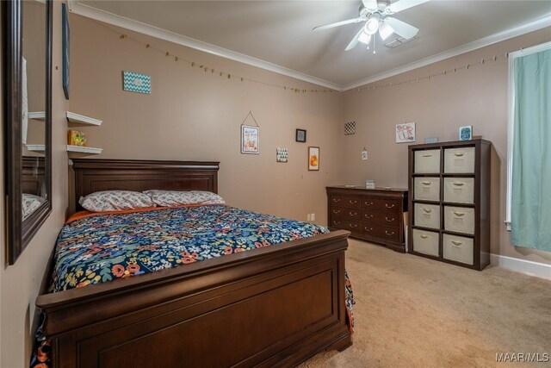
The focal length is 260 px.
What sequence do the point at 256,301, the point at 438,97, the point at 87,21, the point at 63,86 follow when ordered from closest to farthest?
the point at 256,301 < the point at 63,86 < the point at 87,21 < the point at 438,97

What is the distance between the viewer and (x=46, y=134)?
1221 mm

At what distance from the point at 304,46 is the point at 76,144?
9.28 ft

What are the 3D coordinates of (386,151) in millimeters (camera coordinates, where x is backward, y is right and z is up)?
(-4320, 1826, 536)

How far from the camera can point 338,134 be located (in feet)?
16.5

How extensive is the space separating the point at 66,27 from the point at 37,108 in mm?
1820

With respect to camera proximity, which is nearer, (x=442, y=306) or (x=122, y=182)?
(x=442, y=306)

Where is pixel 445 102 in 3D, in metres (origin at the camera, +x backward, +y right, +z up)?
(-3.62, 2.33, 1.12)

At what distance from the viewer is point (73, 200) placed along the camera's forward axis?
2695 mm

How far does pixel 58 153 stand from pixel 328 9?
2.67m

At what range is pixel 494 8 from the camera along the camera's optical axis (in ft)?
8.59

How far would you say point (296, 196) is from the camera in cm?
444

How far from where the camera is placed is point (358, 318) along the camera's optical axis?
2025 millimetres

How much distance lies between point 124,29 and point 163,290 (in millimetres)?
3120

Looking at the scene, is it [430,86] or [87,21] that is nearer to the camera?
[87,21]

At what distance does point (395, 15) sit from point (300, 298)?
115 inches

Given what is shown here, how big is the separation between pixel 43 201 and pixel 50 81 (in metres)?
0.63

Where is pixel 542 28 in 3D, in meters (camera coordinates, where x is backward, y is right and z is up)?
(-2.81, 2.85, 1.65)

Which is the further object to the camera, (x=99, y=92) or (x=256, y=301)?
(x=99, y=92)

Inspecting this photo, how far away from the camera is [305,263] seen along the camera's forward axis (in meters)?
1.50

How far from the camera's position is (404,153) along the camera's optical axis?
13.4 ft

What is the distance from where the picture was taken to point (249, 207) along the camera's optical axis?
3902 mm

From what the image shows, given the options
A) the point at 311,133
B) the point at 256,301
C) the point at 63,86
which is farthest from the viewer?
the point at 311,133
